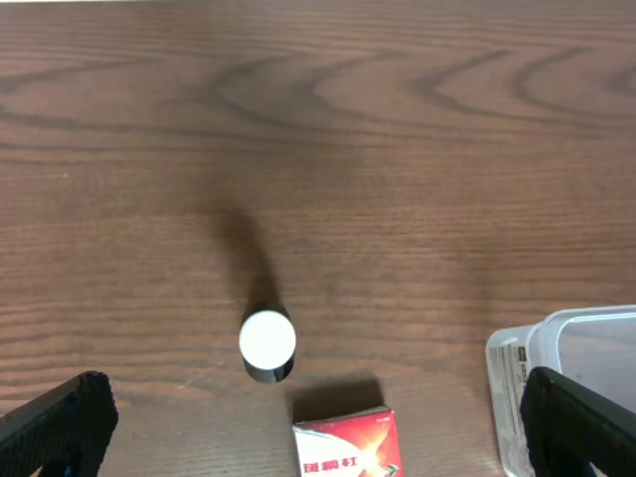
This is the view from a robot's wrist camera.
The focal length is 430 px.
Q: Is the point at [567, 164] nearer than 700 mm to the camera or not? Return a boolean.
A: true
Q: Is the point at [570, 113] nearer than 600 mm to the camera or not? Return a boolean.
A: true
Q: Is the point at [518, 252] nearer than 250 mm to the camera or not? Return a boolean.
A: false
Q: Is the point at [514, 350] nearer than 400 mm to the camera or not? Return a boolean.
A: true
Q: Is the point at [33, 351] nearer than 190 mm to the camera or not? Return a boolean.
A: false
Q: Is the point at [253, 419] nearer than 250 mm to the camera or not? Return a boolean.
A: false
